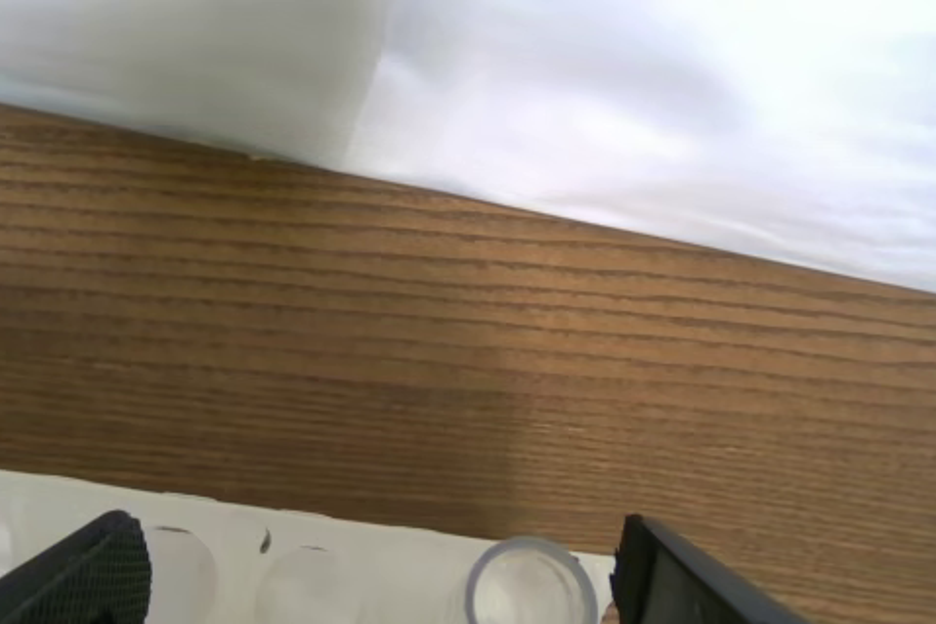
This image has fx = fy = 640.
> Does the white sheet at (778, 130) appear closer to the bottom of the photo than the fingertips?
no
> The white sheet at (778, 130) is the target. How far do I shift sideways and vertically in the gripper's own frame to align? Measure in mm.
right 130, up 41
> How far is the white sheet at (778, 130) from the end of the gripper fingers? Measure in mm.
203
